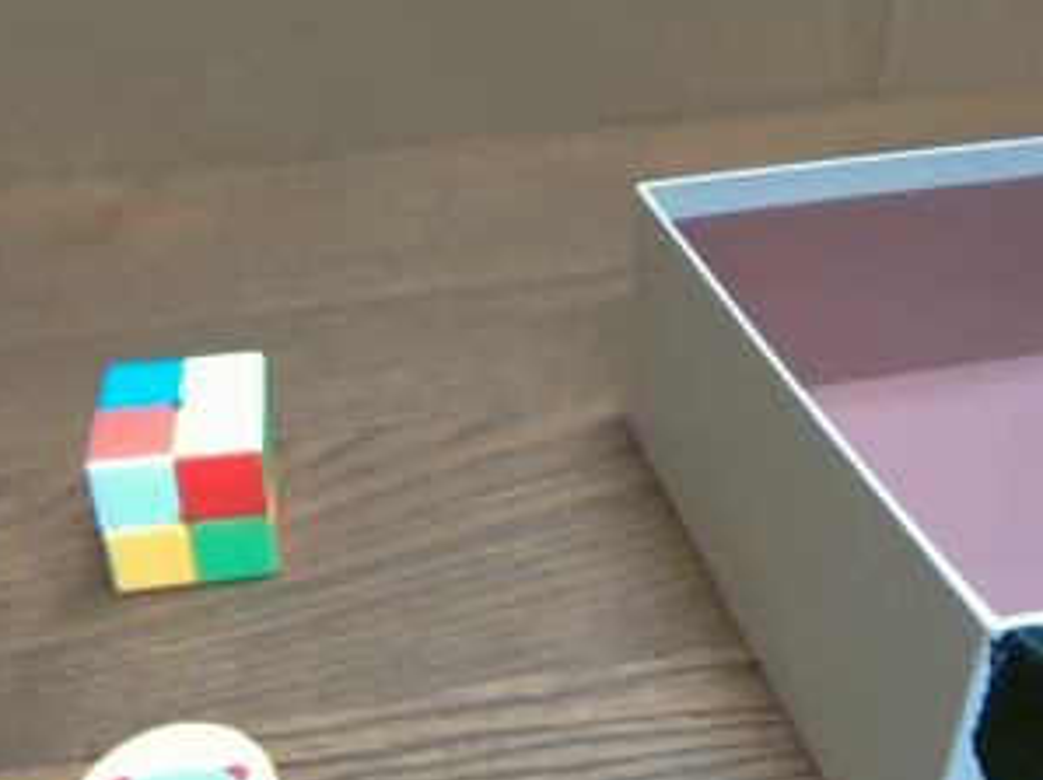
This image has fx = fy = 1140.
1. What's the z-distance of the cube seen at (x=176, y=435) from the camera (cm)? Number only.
32
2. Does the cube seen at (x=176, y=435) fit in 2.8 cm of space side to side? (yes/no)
no
